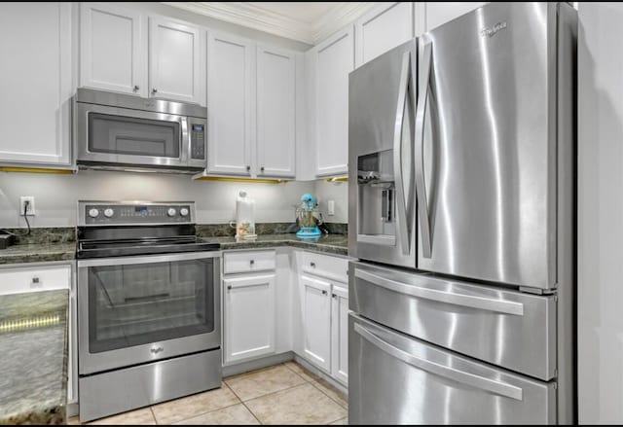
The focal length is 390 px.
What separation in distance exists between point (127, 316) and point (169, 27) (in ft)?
5.69

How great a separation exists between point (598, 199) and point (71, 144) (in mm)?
2386

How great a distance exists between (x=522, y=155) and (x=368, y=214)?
0.69m

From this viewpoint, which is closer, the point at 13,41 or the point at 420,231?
the point at 420,231

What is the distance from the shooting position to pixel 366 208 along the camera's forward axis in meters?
1.67

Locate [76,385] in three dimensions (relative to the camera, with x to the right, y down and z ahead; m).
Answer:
(-1.16, 0.85, 1.92)

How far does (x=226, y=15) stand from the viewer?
9.10 ft

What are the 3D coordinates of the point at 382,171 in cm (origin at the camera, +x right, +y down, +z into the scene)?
(28, -17, 157)

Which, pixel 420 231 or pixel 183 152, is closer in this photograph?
pixel 420 231

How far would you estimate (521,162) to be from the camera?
1.08 meters

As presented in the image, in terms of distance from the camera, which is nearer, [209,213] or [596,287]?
[596,287]

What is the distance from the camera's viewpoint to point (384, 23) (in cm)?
220

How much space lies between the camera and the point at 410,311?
4.56 ft

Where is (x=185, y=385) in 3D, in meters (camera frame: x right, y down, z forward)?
(-0.70, 0.96, 2.17)

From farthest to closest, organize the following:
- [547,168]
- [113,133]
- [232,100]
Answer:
[232,100], [113,133], [547,168]

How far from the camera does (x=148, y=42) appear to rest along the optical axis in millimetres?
2352

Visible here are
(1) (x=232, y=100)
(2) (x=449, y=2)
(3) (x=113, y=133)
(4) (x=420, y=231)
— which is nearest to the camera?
(4) (x=420, y=231)

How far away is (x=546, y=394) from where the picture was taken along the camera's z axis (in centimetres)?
103

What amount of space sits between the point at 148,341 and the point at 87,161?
1037 millimetres

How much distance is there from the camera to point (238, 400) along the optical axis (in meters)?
2.12

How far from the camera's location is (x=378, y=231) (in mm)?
1604

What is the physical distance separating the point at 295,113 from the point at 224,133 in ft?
1.92

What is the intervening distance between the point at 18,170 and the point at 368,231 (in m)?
2.01
